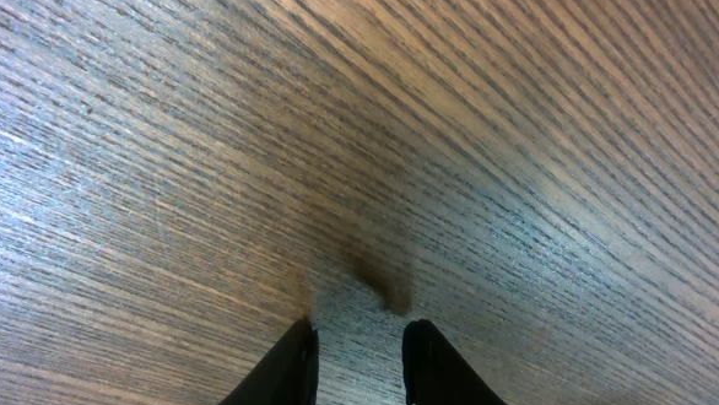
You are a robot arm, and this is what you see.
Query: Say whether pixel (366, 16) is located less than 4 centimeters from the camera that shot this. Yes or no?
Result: No.
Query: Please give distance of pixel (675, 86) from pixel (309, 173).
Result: 8.8 centimeters.
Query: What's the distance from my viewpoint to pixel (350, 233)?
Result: 9.1 centimeters.
